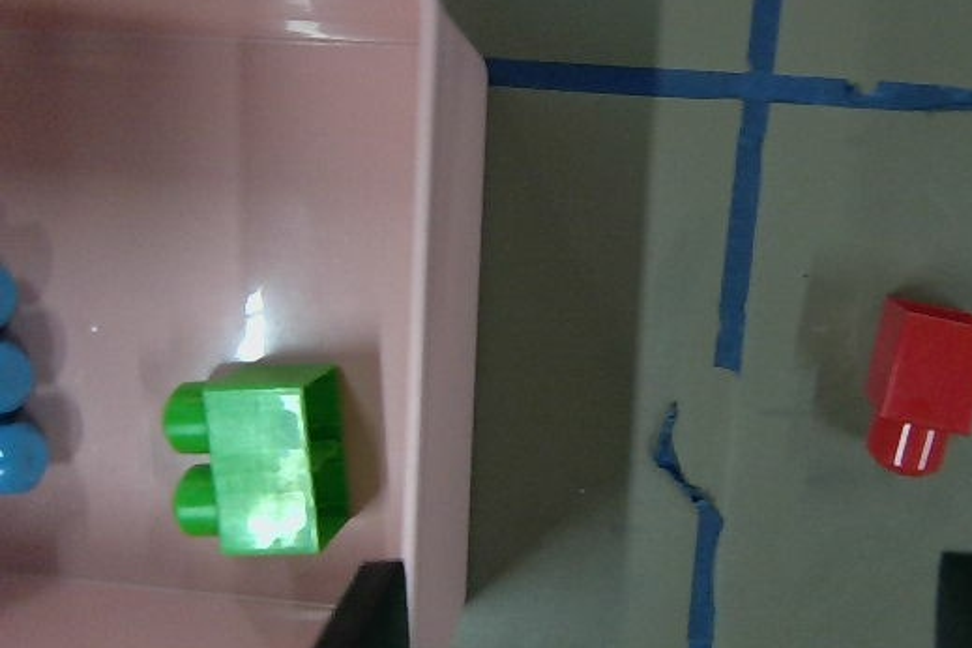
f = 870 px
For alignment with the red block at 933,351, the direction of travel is right.
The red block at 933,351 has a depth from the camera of 11 in.
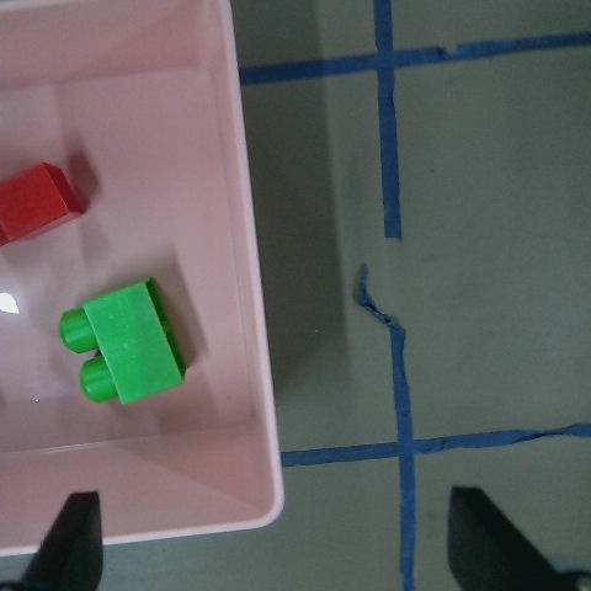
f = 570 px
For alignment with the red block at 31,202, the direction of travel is left.
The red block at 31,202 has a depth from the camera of 12 in.
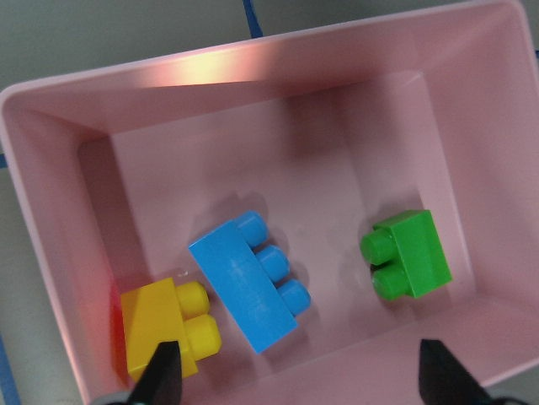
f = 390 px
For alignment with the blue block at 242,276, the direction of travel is left.
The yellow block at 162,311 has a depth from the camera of 11 in.
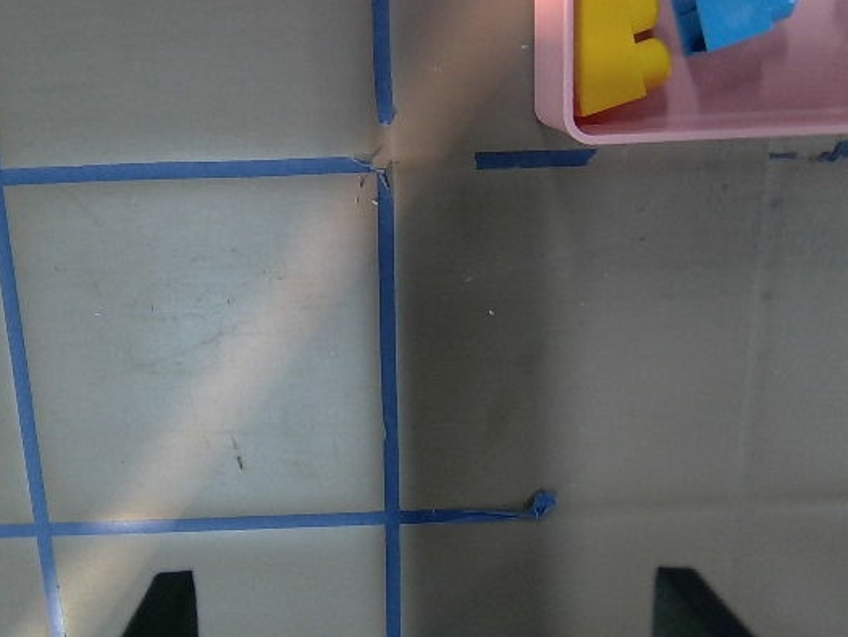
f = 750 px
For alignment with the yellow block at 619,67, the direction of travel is right.
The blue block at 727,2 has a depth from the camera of 16 in.
